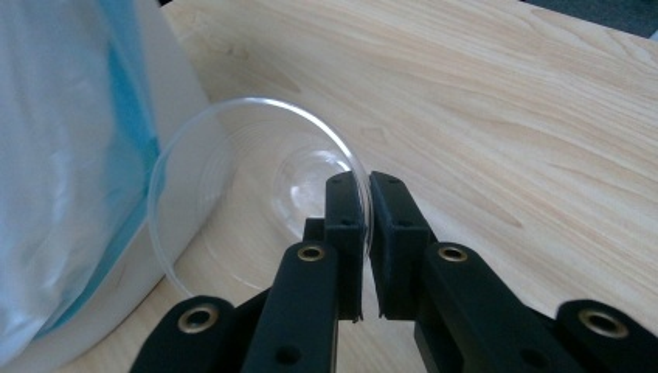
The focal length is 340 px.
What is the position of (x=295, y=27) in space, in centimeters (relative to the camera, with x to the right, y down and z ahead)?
(-3.0, -14.7, 31.2)

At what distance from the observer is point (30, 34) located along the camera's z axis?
78 millimetres

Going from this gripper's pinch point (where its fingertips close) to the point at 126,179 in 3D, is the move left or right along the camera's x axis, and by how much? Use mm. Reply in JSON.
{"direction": "left", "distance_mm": 77}

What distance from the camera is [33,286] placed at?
101 millimetres

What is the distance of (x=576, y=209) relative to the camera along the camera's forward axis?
17.9cm

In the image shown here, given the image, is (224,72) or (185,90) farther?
(224,72)

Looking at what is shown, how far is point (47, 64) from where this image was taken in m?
0.083

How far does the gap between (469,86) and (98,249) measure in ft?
0.780

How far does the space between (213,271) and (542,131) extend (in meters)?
0.216

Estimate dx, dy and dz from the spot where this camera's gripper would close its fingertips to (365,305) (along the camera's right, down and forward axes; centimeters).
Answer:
(0.9, 5.2, 5.4)

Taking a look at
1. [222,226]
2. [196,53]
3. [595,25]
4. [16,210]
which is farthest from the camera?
[196,53]

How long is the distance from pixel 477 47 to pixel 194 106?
21.5 centimetres

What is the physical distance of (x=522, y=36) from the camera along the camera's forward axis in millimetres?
262

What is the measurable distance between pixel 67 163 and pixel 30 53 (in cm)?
2.8

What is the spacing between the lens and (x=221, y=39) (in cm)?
31.9

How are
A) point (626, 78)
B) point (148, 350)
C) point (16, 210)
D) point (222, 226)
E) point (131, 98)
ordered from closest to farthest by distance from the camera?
point (148, 350) → point (16, 210) → point (131, 98) → point (222, 226) → point (626, 78)

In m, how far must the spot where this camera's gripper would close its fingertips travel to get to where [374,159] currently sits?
0.109

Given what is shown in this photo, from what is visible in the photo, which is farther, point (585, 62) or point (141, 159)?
point (585, 62)

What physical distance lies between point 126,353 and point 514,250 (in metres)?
0.204

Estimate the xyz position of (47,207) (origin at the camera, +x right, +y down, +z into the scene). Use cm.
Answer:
(-7.4, 0.6, 8.8)

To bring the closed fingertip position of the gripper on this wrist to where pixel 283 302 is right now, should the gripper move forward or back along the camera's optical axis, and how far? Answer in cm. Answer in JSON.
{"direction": "back", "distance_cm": 5.4}

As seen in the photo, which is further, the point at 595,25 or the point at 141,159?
the point at 595,25

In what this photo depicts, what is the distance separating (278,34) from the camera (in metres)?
0.310

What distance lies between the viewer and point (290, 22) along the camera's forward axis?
12.51 inches

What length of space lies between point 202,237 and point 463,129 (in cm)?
17.7

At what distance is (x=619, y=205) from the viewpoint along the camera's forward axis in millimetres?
176

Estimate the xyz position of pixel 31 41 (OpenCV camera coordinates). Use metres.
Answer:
(-0.069, -0.034, 0.078)
